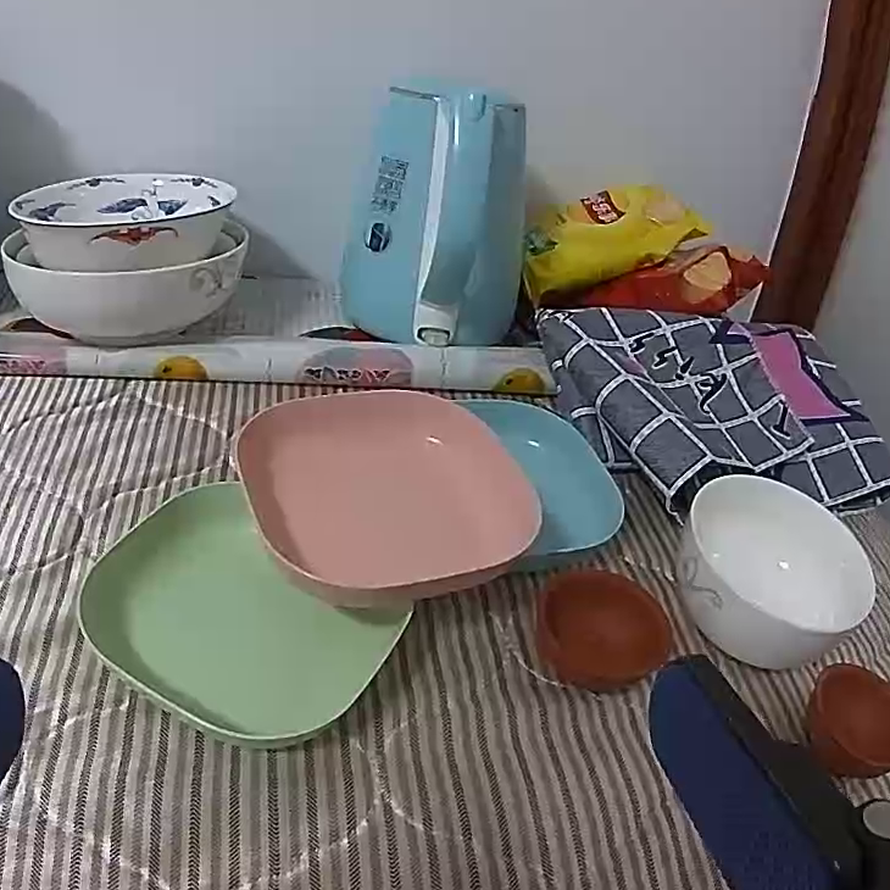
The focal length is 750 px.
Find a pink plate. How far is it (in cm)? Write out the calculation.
Pixel: (387, 495)
Edges: (258, 524), (516, 462)
Size in pixels = √((516 - 258)² + (524 - 462)²) = 265 px
True size ≈ 13.9 cm
Distance = focal length × true size / size in pixels = 750 × 13.9 / 265 = 39.3 cm
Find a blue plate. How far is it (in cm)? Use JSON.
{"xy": [565, 482], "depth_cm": 45.6}
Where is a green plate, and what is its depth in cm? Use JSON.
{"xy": [218, 637], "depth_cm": 35.1}
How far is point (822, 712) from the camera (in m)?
0.297
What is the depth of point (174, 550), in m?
0.382
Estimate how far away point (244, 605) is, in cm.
36.5
